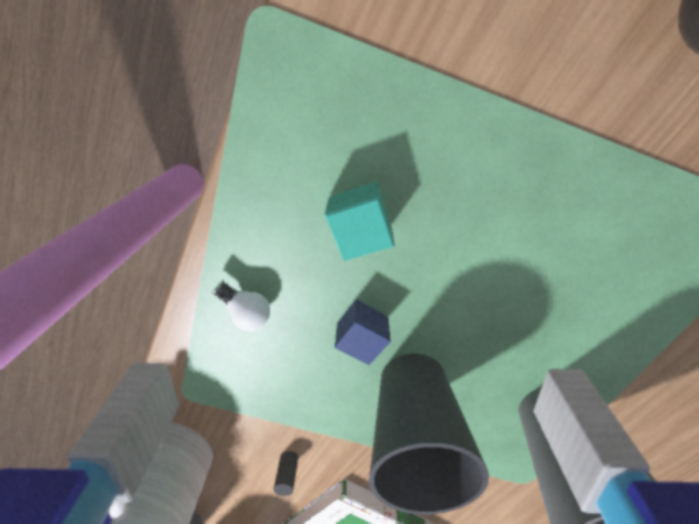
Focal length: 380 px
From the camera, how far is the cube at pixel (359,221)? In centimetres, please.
~19.6 centimetres

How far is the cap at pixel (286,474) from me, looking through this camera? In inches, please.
~12.6 inches

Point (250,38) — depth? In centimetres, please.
~18.4 centimetres

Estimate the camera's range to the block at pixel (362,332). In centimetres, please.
~23.6 centimetres

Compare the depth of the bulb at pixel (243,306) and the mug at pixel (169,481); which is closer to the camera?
The bulb

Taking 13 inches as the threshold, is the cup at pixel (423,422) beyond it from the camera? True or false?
False

